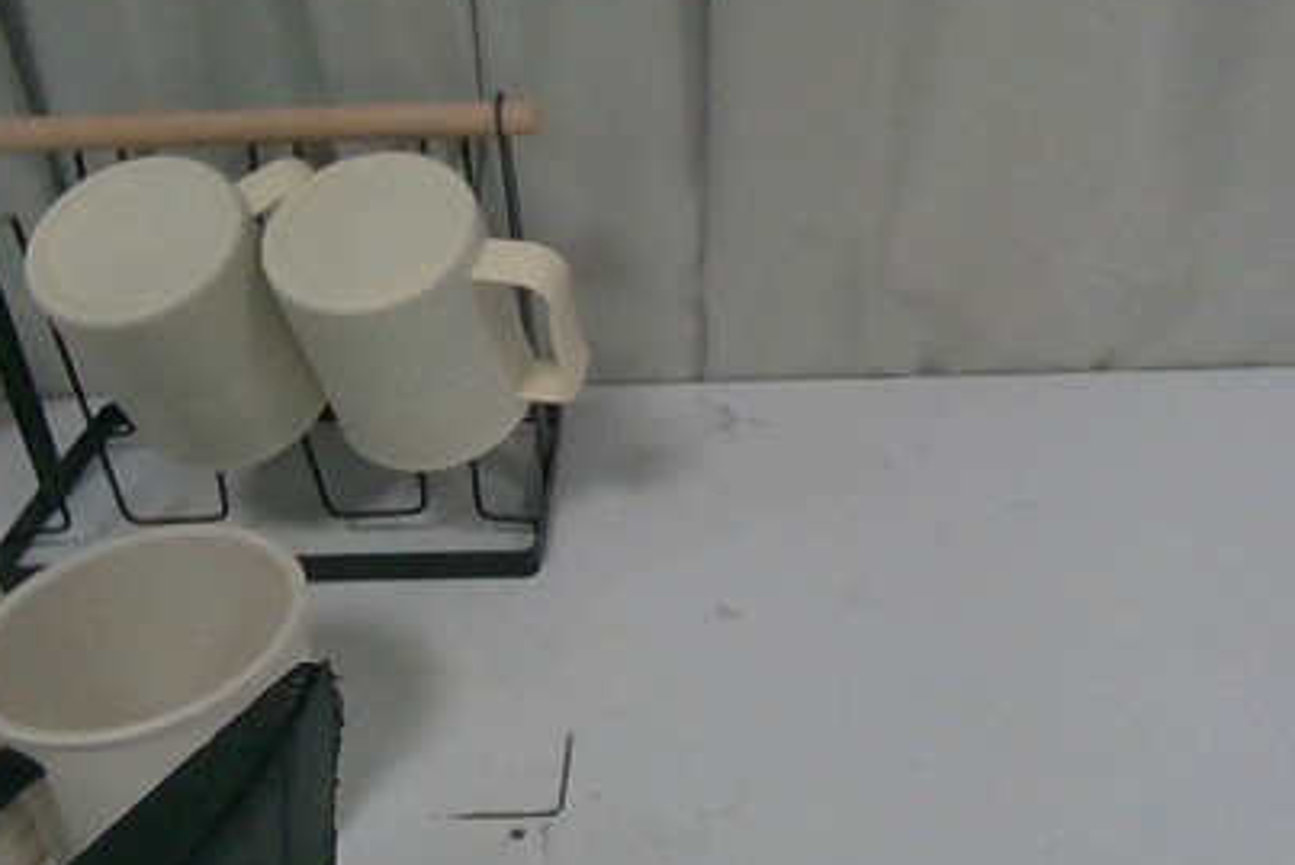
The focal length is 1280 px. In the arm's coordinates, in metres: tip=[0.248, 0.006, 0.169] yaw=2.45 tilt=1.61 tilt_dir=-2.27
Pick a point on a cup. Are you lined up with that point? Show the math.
Cup: at (387, 268)
Going straight down, the gripper lands: below the image
Error right in the image: about -0.115 m
Error up in the image: about 0.313 m
Image right, in the arm's axes = (cos(yaw), sin(yaw)) = (cos(2.45), sin(2.45)) = (-0.770, 0.638)
Image up, in the arm's axes = (-sin(yaw), cos(yaw)) = (-0.638, -0.770)
Move = error right * image right + error up * image up = -0.115 * (-0.770, 0.638) + 0.313 * (-0.638, -0.770) = (-0.111, -0.314) m
New position = tip + move = (0.248, 0.006) + (-0.111, -0.314) = (0.137, -0.308) m
Distance to move = sqrt((-0.111)^2 + (-0.314)^2) = 0.333 m
Lined up (within 0.02 m)? 0.333 >= 0.02, so no
